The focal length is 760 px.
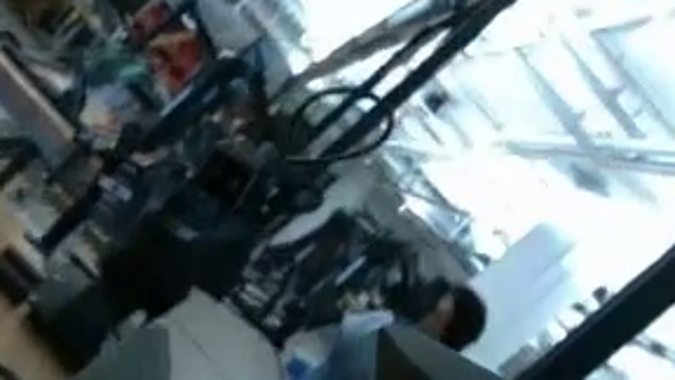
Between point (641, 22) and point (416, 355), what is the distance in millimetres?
3543

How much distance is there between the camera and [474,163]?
4.334 meters

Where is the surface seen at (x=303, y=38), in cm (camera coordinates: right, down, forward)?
(-21.0, -85.8, 441.7)

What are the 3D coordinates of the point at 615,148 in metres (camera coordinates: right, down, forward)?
(1.349, -0.194, 4.029)

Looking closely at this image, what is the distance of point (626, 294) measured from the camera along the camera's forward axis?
0.804 m

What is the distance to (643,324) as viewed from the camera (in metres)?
0.799

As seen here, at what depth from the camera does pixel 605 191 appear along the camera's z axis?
421.8 centimetres

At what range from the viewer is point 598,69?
375.4 centimetres

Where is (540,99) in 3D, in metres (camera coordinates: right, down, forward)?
(1.074, -0.481, 4.377)

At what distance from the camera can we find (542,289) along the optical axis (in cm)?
408.3

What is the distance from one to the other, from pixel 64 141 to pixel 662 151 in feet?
9.889

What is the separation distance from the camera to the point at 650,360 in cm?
410.4

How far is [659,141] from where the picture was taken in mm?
3852

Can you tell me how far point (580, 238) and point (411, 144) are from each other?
998 mm

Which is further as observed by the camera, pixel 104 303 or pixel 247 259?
pixel 104 303

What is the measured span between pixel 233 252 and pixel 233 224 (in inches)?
0.93

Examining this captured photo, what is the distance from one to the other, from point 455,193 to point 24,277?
3.718 metres

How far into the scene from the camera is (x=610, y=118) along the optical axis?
397.3 cm

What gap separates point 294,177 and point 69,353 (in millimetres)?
298
